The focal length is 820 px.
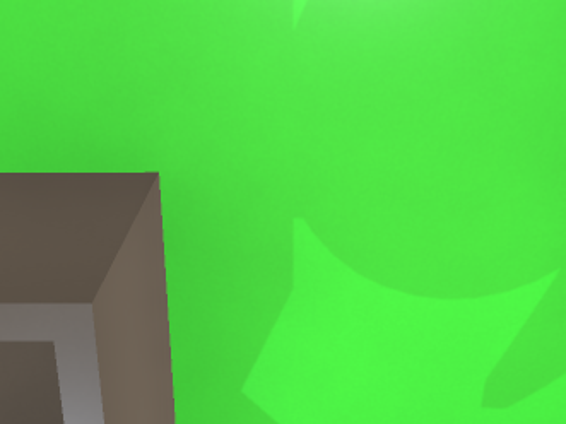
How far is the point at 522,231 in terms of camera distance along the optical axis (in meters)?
0.155

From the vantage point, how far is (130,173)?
0.496 ft

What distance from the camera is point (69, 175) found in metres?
0.151

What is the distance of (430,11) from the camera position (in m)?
0.142

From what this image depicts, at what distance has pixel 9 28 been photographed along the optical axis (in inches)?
5.64

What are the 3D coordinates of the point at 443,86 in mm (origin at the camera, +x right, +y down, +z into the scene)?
(28, -22, 146)

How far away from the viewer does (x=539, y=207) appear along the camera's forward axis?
0.503ft

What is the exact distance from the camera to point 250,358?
165mm

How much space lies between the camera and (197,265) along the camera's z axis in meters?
0.158

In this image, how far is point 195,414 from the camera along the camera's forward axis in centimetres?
17.0
